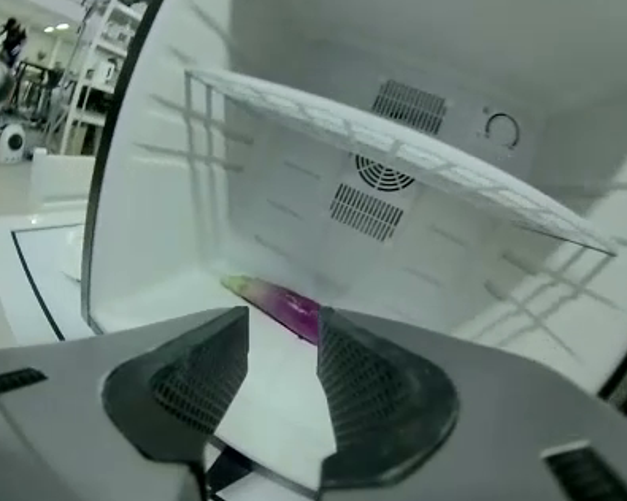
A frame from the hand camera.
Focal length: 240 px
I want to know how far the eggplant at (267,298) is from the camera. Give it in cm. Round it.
32
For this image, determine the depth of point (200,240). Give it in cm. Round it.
30
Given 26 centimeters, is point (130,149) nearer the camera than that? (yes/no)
yes
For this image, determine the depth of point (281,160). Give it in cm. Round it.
31
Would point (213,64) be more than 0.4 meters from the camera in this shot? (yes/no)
no
